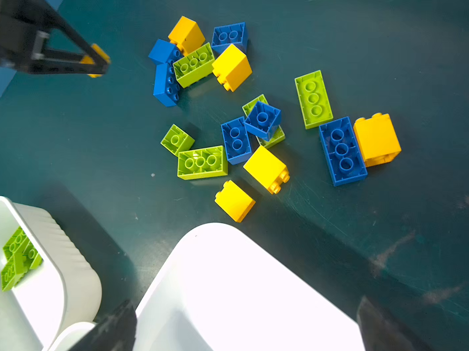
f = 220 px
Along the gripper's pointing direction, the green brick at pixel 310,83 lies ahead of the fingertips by 23.6 cm.
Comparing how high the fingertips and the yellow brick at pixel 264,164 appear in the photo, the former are lower.
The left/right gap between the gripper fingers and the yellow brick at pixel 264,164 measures 2.6 cm right.
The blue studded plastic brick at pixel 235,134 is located 22.3 cm from the end effector's fingertips.
